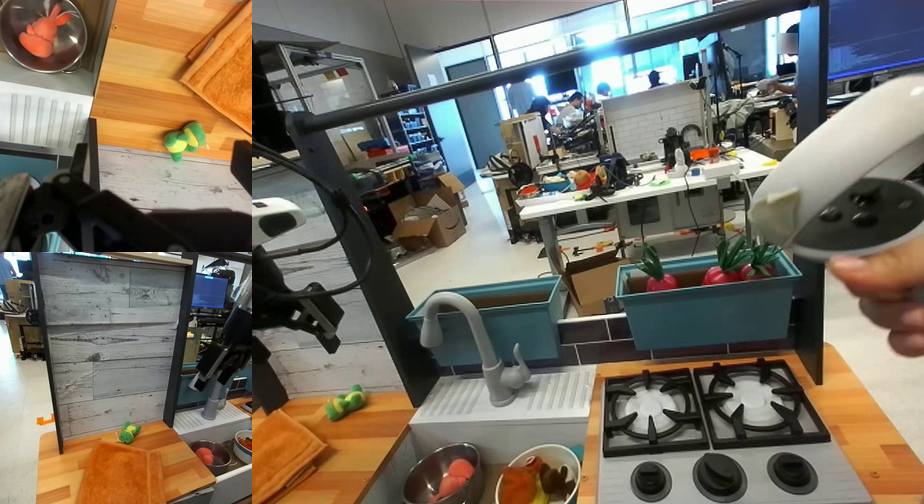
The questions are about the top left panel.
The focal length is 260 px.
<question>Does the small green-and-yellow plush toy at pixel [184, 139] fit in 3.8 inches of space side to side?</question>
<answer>yes</answer>
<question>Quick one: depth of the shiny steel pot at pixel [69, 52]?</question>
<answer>15.6 inches</answer>
